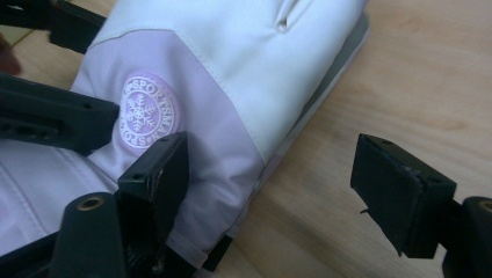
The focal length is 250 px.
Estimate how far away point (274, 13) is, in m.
0.091
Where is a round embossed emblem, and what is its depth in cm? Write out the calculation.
Position in the image: (149, 112)
Edges: (120, 112), (178, 112)
Size in pixels = 178 − 120 = 58 px
True size ≈ 2.1 cm
Distance from the camera = focal length × true size ÷ size in pixels = 250 × 2.1 ÷ 58 = 9.1 cm
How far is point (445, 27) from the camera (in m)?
0.156
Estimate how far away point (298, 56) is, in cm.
8.9
